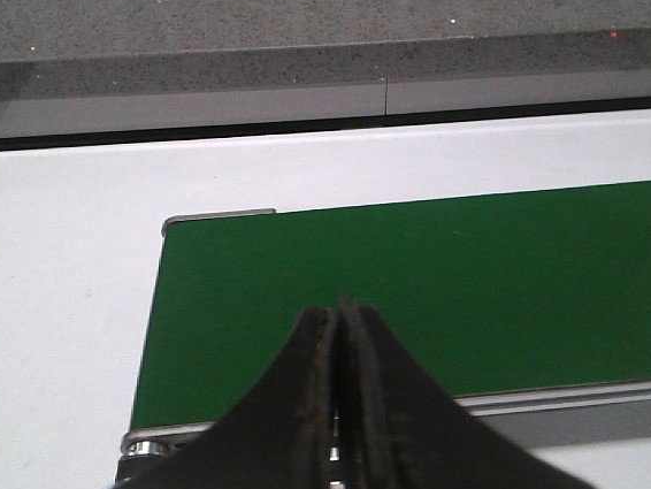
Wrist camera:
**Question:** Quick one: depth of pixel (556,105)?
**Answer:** The camera is 57.9 cm from pixel (556,105).

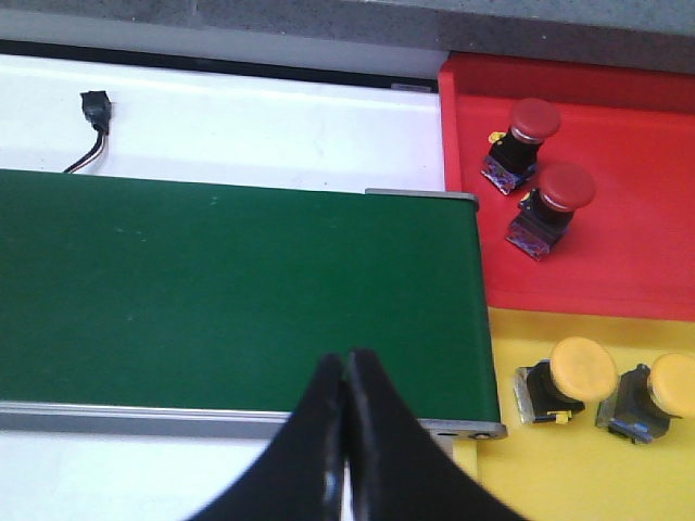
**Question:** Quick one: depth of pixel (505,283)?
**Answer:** The camera is 41.0 cm from pixel (505,283).

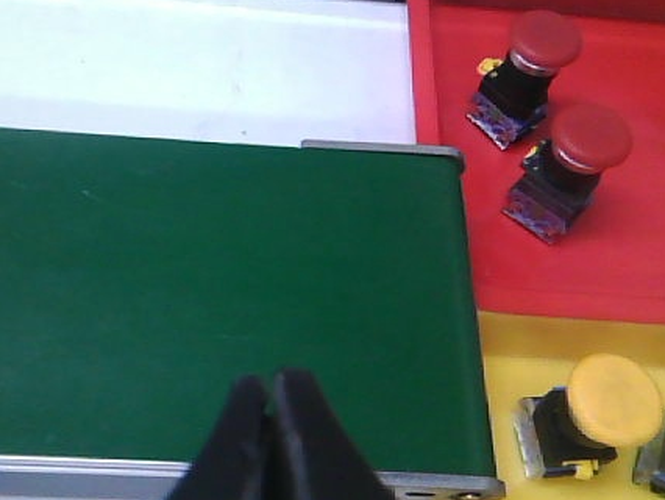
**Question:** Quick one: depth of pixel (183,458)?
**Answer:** The camera is 28.8 cm from pixel (183,458).

